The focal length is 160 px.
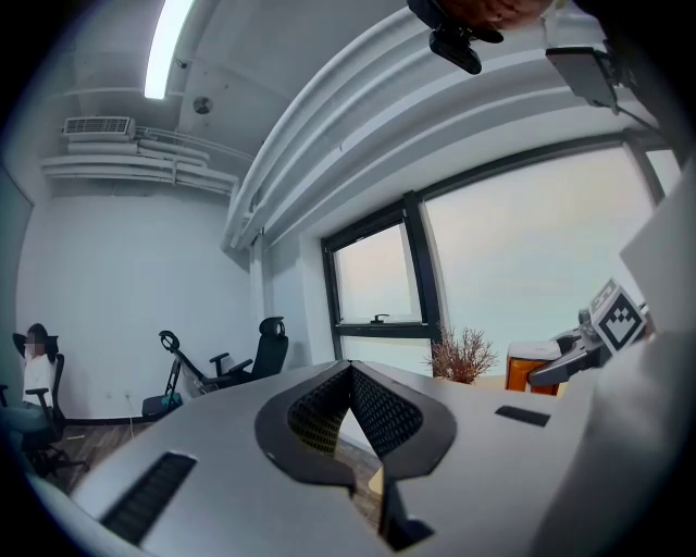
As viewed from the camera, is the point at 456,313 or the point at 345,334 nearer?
the point at 456,313

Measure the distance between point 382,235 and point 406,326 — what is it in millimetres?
690

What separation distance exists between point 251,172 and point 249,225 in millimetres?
720

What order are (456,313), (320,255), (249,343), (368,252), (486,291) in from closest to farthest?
(486,291)
(456,313)
(368,252)
(320,255)
(249,343)

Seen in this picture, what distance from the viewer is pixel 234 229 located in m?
1.444

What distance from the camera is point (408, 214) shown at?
1.002 meters

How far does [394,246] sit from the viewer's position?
3.782 feet

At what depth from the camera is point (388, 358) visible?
119.8cm

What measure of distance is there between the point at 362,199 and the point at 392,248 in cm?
40.5

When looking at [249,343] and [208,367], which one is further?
[249,343]

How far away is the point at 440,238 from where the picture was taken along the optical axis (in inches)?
37.71

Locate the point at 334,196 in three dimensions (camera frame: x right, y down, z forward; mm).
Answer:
(-98, -609, 1125)

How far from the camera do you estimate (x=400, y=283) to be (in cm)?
113.3

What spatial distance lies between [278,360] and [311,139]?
1.389 m

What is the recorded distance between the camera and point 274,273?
184.8 cm

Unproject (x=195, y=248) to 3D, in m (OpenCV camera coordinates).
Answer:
(-1.860, -0.377, 1.564)

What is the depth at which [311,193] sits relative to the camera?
3.980ft

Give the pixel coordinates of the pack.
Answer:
[530, 364]
